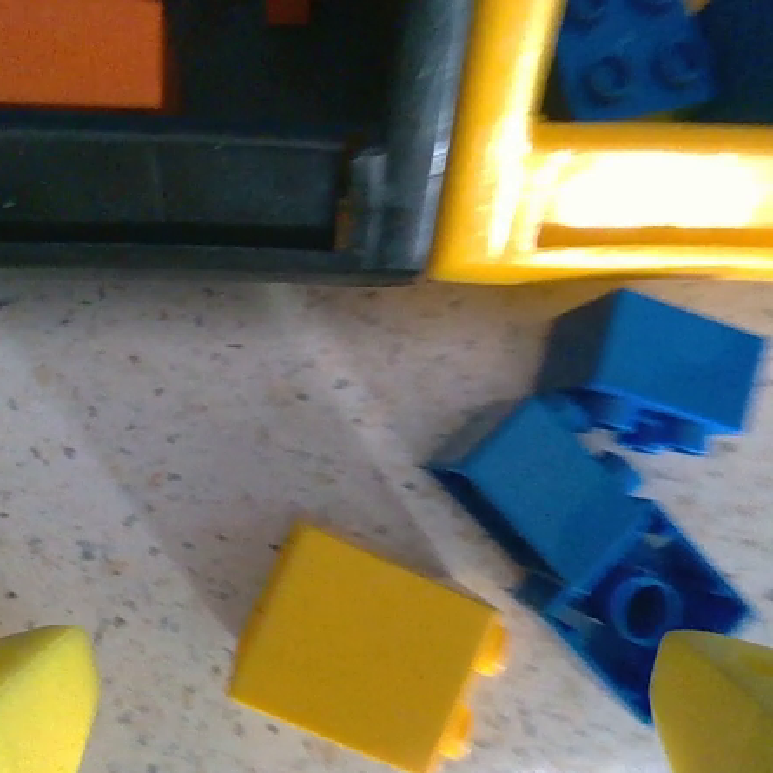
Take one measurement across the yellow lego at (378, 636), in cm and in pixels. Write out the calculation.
Real size ≈ 3.3 cm
Opposite edges: (332, 742), (409, 568)
Size in the image = √((409 - 332)² + (742 - 568)²) = 190 px
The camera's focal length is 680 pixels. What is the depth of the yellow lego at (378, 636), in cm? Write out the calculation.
Distance = focal length × real size / size in the image = 680 × 3.3 / 190 = 11.8 cm
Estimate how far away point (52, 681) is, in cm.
8.3
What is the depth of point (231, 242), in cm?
11.4
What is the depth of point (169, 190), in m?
0.108
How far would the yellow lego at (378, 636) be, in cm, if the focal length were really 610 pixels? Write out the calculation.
Distance = focal length × real size / size in the image = 610 × 3.3 / 190 = 10.6 cm
